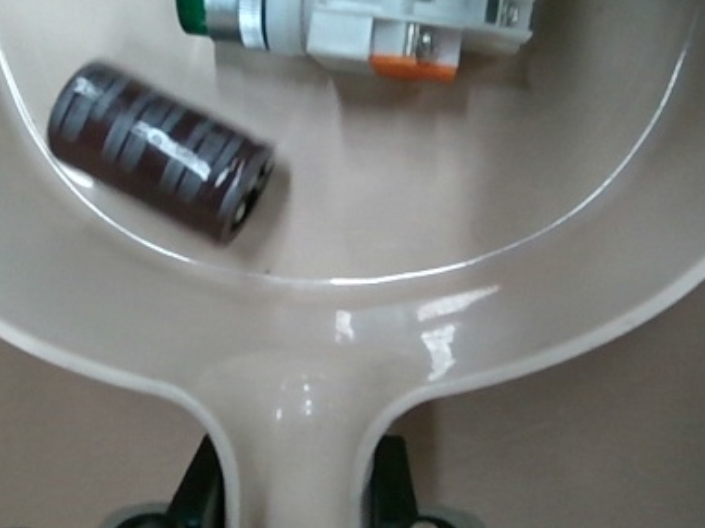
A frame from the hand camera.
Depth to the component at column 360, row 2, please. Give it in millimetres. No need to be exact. Maybe 177mm.
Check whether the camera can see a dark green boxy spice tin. No
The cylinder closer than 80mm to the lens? No
